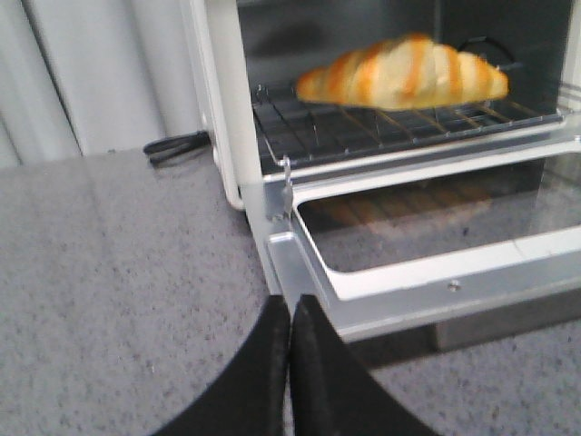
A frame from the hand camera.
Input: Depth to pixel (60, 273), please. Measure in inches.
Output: 13.0 inches.
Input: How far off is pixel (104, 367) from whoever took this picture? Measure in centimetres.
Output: About 24.0 centimetres from the camera.
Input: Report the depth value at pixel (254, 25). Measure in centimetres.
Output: I'd estimate 48.7 centimetres.
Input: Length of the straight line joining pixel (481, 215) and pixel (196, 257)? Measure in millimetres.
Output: Close to 210 millimetres.
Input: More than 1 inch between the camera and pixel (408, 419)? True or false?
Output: True.
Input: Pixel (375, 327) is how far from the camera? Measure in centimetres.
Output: 19.4 centimetres from the camera.
